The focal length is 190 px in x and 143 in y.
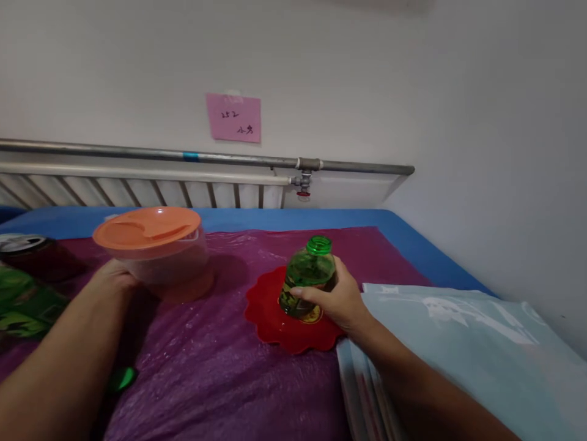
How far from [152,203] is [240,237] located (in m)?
0.413

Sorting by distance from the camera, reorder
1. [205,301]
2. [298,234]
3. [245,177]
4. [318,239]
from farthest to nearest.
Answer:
[245,177], [298,234], [205,301], [318,239]

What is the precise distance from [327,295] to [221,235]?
0.414m

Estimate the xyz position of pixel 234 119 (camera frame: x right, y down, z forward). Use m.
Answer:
(-0.169, -0.384, 0.561)

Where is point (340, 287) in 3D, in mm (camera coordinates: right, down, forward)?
(63, 121, 259)

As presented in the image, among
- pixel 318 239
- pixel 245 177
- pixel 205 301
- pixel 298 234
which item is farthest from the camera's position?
pixel 245 177

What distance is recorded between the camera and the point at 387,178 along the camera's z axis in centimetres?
77.3

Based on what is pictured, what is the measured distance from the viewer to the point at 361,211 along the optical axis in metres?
0.807

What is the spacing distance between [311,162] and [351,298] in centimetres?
52.7

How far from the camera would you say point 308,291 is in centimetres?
24.0

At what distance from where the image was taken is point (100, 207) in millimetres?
704

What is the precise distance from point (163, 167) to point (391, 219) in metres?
0.819

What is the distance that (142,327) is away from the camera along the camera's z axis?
1.024 ft

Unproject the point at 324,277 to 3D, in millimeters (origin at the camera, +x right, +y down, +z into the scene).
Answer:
(40, 99, 249)

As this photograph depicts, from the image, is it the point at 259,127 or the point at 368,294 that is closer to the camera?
the point at 368,294

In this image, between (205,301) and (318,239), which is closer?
(318,239)

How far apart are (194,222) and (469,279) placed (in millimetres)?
624

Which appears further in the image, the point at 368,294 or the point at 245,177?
the point at 245,177

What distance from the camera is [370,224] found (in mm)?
692

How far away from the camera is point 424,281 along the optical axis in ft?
1.448

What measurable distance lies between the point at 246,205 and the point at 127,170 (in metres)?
0.370

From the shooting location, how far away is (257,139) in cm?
61.0

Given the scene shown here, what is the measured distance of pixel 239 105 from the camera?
0.544 metres
